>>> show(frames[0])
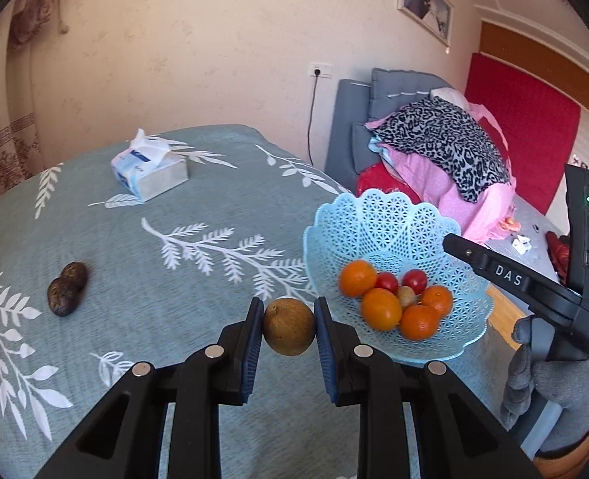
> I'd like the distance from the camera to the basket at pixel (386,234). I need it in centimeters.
31
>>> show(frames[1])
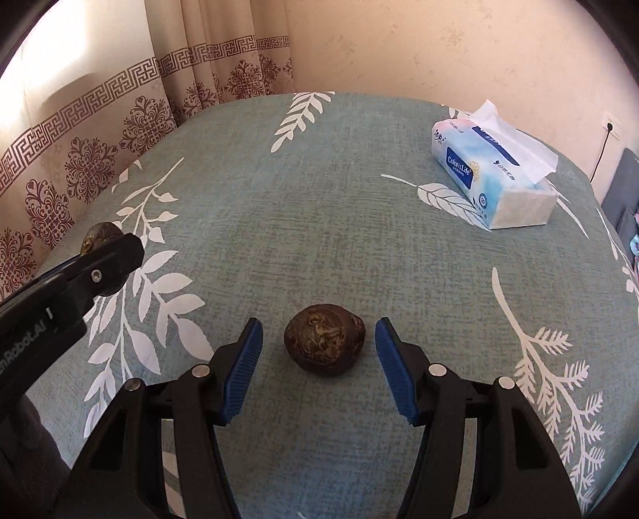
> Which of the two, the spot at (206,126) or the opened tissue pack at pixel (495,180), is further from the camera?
spot at (206,126)
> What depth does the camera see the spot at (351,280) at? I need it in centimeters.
15
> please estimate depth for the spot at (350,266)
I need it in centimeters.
16
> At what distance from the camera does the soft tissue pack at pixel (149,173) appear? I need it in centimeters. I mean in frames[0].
31
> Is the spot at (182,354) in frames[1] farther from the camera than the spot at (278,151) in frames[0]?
No
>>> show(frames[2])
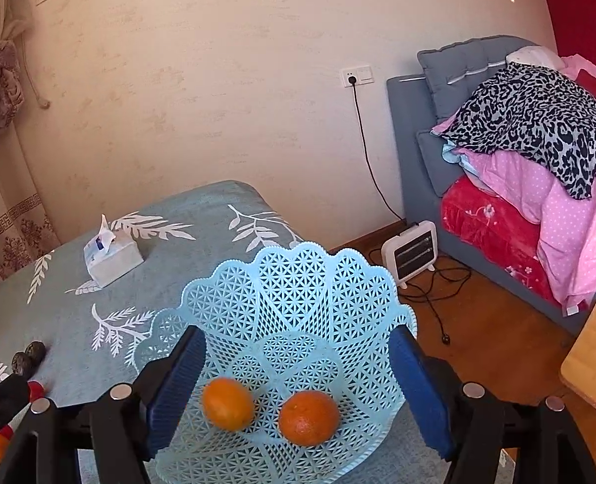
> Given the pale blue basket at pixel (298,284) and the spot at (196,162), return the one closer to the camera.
pale blue basket at pixel (298,284)
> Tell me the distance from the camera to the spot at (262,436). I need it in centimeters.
19
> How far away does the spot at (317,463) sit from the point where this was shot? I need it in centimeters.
14
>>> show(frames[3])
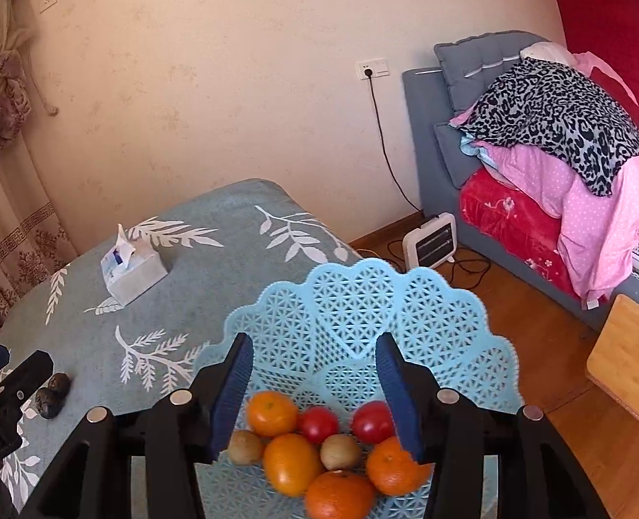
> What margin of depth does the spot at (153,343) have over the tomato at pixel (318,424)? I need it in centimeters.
13
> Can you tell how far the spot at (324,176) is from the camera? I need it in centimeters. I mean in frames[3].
135
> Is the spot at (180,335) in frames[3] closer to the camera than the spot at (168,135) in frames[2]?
Yes
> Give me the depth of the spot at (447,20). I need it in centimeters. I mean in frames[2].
133
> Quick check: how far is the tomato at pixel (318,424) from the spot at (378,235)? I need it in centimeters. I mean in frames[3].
150
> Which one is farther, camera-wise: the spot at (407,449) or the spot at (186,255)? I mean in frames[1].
spot at (186,255)
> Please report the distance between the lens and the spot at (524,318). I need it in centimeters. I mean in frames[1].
12
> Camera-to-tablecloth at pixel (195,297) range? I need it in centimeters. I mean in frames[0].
22
